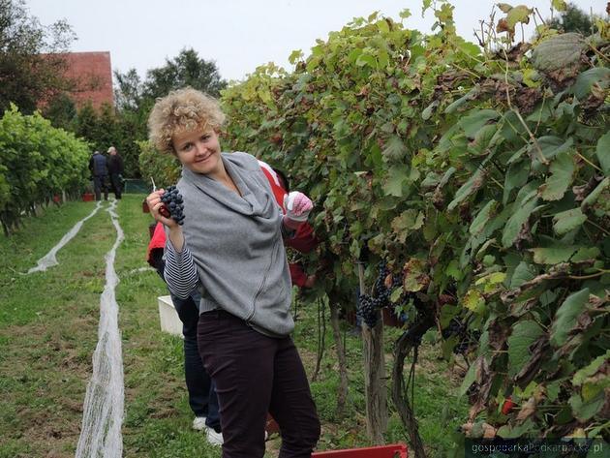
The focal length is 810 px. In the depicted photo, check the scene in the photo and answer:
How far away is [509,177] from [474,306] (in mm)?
343

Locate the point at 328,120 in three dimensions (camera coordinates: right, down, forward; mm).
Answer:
(110, -502, 3744)

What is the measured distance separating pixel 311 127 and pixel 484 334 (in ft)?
8.07

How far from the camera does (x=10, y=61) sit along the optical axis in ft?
94.8

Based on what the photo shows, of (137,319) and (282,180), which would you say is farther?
(137,319)

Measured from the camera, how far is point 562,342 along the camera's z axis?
4.36 ft

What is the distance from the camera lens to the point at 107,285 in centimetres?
851

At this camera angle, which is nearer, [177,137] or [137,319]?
[177,137]

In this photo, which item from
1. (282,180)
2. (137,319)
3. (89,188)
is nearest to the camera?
(282,180)

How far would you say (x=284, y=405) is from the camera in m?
2.75

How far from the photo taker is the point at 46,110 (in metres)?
32.2

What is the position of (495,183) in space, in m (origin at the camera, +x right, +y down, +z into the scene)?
(0.46, -0.11, 1.97)

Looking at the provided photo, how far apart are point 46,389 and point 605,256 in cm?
425

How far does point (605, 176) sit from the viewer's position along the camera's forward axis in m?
1.37

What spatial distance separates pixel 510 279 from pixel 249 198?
1222 mm

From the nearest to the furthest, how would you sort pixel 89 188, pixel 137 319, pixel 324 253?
pixel 324 253
pixel 137 319
pixel 89 188

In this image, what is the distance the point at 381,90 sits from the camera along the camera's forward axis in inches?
123

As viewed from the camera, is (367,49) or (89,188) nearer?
(367,49)

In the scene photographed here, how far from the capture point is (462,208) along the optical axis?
2.11 meters

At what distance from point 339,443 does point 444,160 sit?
2095 mm

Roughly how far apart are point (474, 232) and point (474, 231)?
14 millimetres

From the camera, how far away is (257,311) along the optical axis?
2637mm

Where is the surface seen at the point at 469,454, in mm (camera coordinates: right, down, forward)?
(447, 614, 2203)
